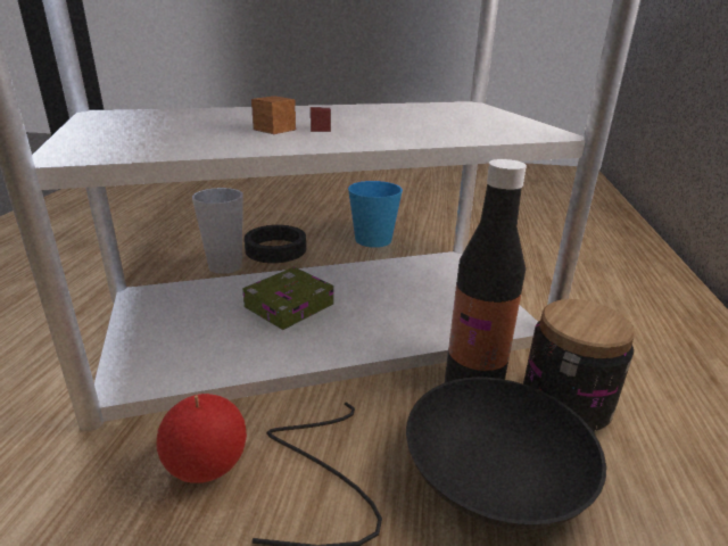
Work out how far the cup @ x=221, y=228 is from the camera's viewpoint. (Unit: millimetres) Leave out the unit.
699
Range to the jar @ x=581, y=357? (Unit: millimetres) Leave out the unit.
437
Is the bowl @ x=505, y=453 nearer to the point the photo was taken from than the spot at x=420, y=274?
yes
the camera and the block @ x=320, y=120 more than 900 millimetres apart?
no
